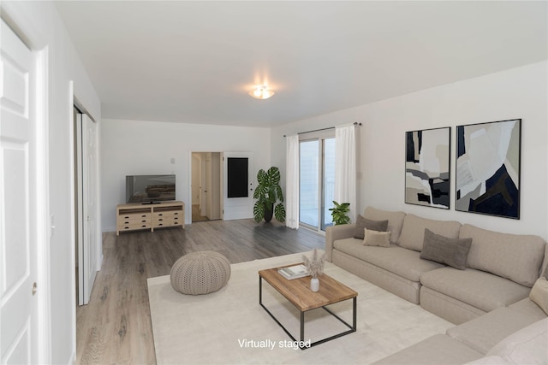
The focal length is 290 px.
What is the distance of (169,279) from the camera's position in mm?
3900

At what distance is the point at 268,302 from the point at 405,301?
1525mm

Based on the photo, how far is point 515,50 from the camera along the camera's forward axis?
106 inches

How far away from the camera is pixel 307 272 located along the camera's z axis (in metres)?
3.01

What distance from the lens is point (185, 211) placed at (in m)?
7.53

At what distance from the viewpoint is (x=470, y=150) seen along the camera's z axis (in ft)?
11.7

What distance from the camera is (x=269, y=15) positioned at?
204cm

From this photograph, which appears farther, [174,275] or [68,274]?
[174,275]

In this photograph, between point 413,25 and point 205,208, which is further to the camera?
point 205,208

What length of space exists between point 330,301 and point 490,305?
4.42 feet

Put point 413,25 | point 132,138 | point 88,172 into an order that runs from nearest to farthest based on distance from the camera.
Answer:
point 413,25
point 88,172
point 132,138

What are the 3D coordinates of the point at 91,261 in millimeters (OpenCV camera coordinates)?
(-2319, 1010, 3738)

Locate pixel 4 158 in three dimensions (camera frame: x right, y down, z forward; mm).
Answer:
(-1110, -99, 1215)

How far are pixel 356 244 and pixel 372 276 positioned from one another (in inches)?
20.2

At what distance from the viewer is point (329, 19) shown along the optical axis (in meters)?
2.10

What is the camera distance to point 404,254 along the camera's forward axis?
367 cm

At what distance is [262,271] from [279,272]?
21 cm

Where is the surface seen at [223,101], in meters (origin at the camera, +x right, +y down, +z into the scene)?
(-0.81, -1.32, 4.78)

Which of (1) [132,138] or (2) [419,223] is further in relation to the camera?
(1) [132,138]

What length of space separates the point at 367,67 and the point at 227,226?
5268 millimetres

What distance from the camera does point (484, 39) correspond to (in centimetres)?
246

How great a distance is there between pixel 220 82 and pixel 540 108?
346 centimetres

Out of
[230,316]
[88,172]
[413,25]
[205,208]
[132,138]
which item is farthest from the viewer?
[205,208]
